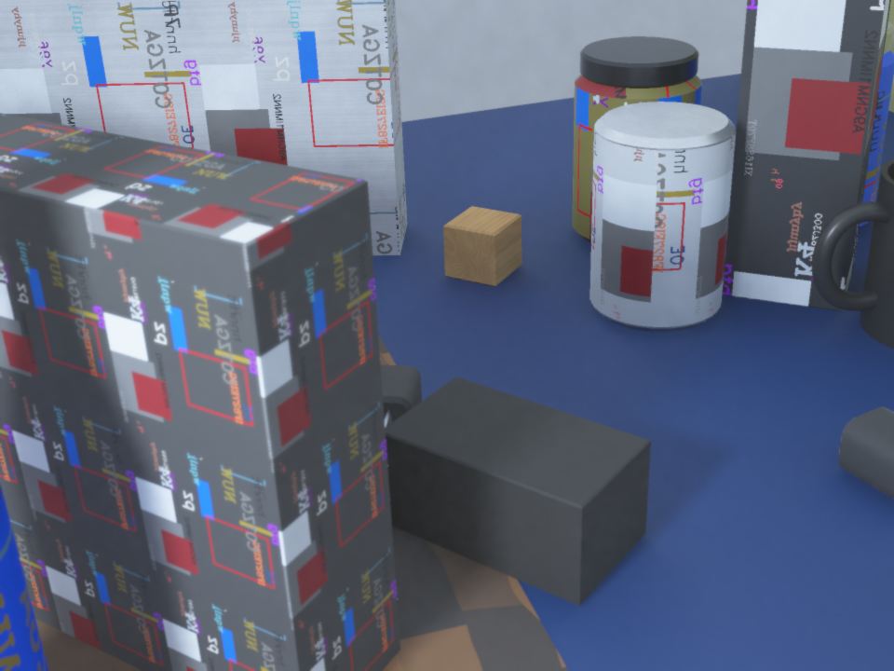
I want to know how far the box at <519, 486> is from the camera. Roughly is fine.

427 millimetres.

Verify: point <25, 340> has smaller depth from the camera than the mug at <878, 265>.

Yes.

does the cube at <482, 245> sit further than 1600 millimetres away from the lens

No.

Find how much deeper point <405, 145> is than point <755, 53> in this image. Roughly is fine.

335 millimetres.

What's the distance from my viewpoint to point <438, 640>? Roughly is fine.

421 millimetres.

